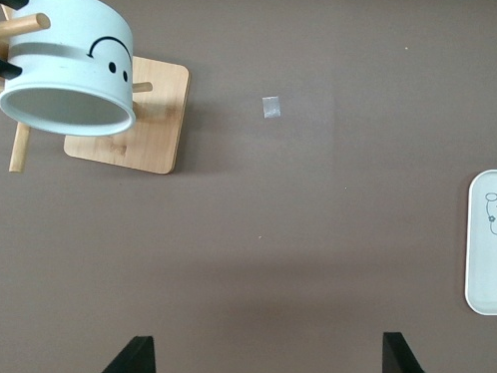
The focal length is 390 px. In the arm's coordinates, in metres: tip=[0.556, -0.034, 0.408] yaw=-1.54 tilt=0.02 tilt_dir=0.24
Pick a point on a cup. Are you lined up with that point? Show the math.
Cup: pixel (67, 75)
Spot straight below the gripper: (290, 219)
Offset right in the image ≈ -0.153 m
Offset up in the image ≈ 0.146 m
Image right, in the arm's axes = (cos(yaw), sin(yaw)) = (cos(-1.54), sin(-1.54)) = (0.031, -1.000)
Image up, in the arm's axes = (-sin(yaw), cos(yaw)) = (1.000, 0.031)
Move = offset right × image right + offset up × image up = -0.153 × (0.031, -1.000) + 0.146 × (1.000, 0.031) = (0.141, 0.158) m
New position = tip + move = (0.556, -0.034) + (0.141, 0.158) = (0.697, 0.124) m
Length of the move = √(0.141² + 0.158²) = 0.212 m
Lined up (within 0.02 m)? 0.212 ≥ 0.02, so no
